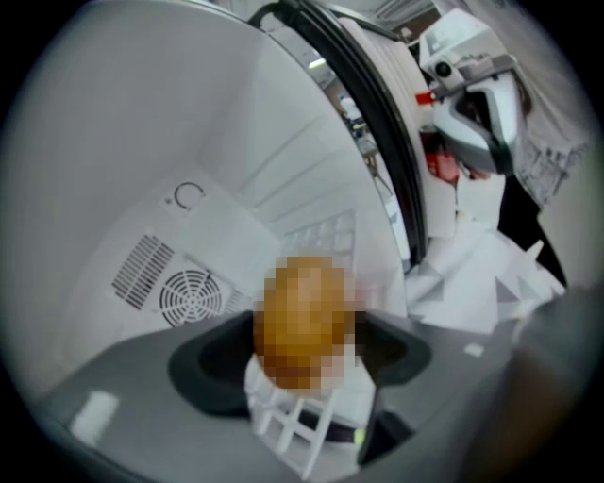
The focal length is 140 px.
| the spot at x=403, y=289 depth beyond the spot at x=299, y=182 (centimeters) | 6 |
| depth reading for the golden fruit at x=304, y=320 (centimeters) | 6 |
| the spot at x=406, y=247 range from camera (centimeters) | 25 |
